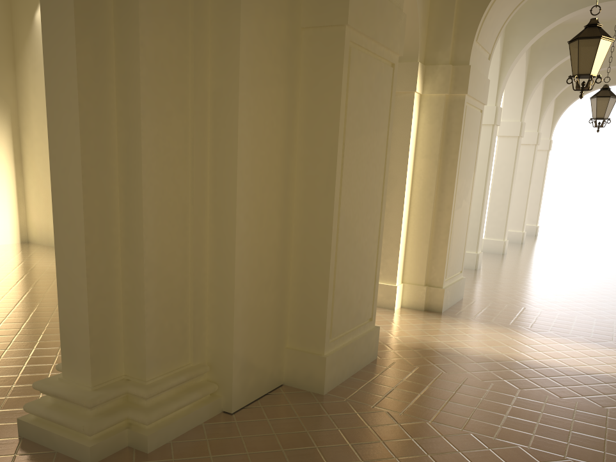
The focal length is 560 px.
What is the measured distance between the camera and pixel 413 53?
30.5 feet

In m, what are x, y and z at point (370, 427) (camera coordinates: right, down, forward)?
(0.59, 1.82, 5.01)

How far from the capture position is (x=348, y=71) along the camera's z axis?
559cm

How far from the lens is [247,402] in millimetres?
5347

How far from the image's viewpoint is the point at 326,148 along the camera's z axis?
558cm

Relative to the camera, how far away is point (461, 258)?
10608mm

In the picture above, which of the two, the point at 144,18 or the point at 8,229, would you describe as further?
the point at 8,229

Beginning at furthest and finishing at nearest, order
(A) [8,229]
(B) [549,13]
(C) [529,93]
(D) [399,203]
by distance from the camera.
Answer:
1. (C) [529,93]
2. (A) [8,229]
3. (B) [549,13]
4. (D) [399,203]

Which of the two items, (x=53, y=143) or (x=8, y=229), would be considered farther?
(x=8, y=229)

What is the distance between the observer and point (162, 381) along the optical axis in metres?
4.63

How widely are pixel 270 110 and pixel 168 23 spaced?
1.13m

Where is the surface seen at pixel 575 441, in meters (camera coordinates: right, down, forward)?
(2.47, 1.93, 4.96)

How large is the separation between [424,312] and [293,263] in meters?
4.48

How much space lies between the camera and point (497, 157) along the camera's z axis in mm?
17847

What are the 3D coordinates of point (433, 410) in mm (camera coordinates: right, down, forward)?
(1273, 1806, 5482)

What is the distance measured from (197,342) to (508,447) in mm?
2956

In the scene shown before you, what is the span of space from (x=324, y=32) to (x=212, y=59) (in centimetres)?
119

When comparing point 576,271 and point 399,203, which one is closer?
point 399,203

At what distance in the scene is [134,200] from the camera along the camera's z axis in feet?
14.6

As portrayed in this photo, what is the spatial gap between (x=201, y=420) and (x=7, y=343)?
133 inches

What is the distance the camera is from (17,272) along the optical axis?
36.3 feet

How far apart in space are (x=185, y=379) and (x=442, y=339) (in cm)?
443

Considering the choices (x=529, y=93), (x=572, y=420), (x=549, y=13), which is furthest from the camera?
(x=529, y=93)
